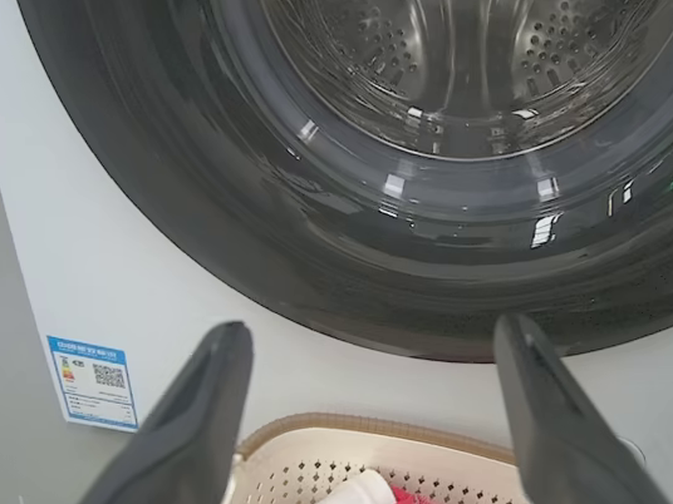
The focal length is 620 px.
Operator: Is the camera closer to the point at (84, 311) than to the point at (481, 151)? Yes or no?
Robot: no
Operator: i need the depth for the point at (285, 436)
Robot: 469 millimeters
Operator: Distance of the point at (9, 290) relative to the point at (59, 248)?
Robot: 279 millimeters
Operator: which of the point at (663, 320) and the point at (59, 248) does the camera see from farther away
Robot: the point at (59, 248)
